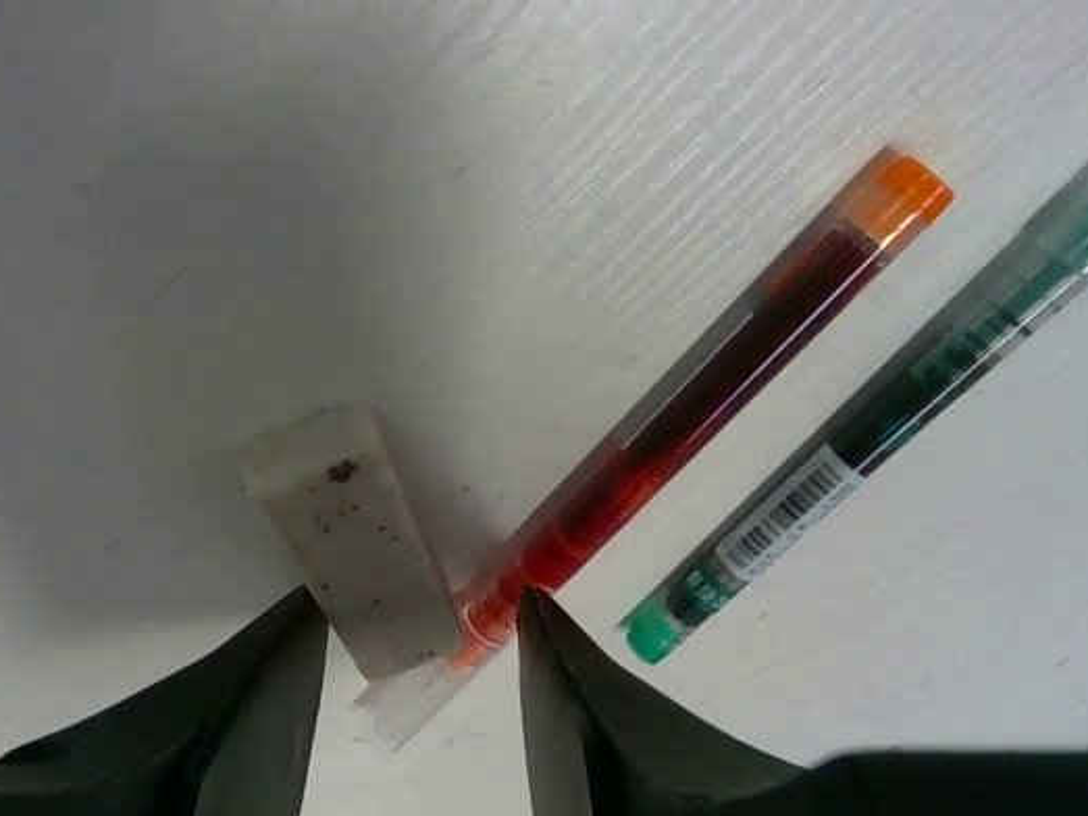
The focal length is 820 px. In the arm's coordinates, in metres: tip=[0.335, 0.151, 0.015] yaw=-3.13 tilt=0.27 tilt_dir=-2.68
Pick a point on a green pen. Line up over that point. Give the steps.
Green pen: pixel (1061, 250)
Where the gripper would land: (419, 602)
Error right in the picture ≈ 0.105 m
Error up in the picture ≈ 0.058 m
Picture right, in the arm's axes = (cos(yaw), sin(yaw)) = (cos(-3.13), sin(-3.13)) = (-1.000, -0.012)
Picture up, in the arm's axes = (-sin(yaw), cos(yaw)) = (0.012, -1.000)
Move = error right × picture right + error up × picture up = 0.105 × (-1.000, -0.012) + 0.058 × (0.012, -1.000) = (-0.104, -0.059) m
Goal = tip + move = (0.335, 0.151) + (-0.104, -0.059) = (0.231, 0.092) m
Length of the move = √((-0.104)² + (-0.059)²) = 0.120 m
Lined up to begin with (within 0.02 m)? 0.120 ≥ 0.02, so no
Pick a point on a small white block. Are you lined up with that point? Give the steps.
Small white block: pixel (321, 473)
Where the gripper would land: (419, 602)
Error right in the picture ≈ -0.014 m
Error up in the picture ≈ 0.038 m
Picture right, in the arm's axes = (cos(yaw), sin(yaw)) = (cos(-3.13), sin(-3.13)) = (-1.000, -0.012)
Picture up, in the arm's axes = (-sin(yaw), cos(yaw)) = (0.012, -1.000)
Move = error right × picture right + error up × picture up = -0.014 × (-1.000, -0.012) + 0.038 × (0.012, -1.000) = (0.014, -0.038) m
Goal = tip + move = (0.335, 0.151) + (0.014, -0.038) = (0.349, 0.113) m
Length of the move = √(0.014² + (-0.038)²) = 0.040 m
Lined up (within 0.02 m)? 0.040 ≥ 0.02, so no
